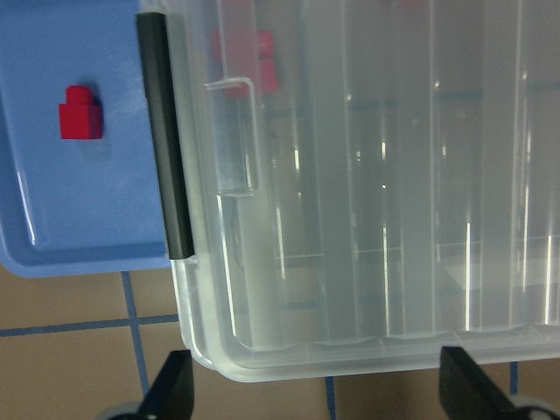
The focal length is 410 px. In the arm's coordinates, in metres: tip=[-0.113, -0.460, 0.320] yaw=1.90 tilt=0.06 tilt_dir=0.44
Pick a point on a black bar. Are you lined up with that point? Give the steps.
Black bar: at (164, 141)
Spot straight below the gripper: (292, 212)
Gap right in the image ≈ -0.093 m
Gap up in the image ≈ 0.086 m
Image right, in the arm's axes = (cos(yaw), sin(yaw)) = (cos(1.90), sin(1.90)) = (-0.323, 0.946)
Image up, in the arm's axes = (-sin(yaw), cos(yaw)) = (-0.946, -0.323)
Move = gap right · image right + gap up · image up = -0.093 · (-0.323, 0.946) + 0.086 · (-0.946, -0.323) = (-0.051, -0.116) m
New position = tip + move = (-0.113, -0.460) + (-0.051, -0.116) = (-0.164, -0.576) m
Length of the move = √((-0.051)² + (-0.116)²) = 0.127 m
Lined up (within 0.02 m)? 0.127 ≥ 0.02, so no
